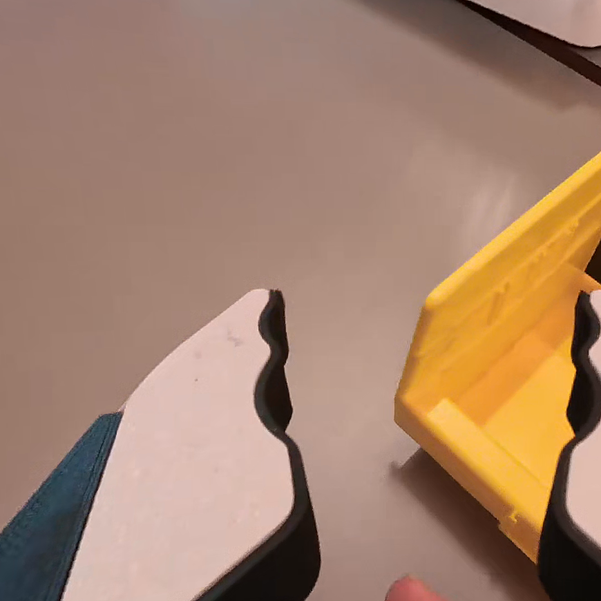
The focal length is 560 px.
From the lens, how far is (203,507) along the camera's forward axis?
0.077 m

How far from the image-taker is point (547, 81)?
0.393 meters

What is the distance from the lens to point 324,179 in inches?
13.90

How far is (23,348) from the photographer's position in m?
0.304

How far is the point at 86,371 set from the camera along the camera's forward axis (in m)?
0.294
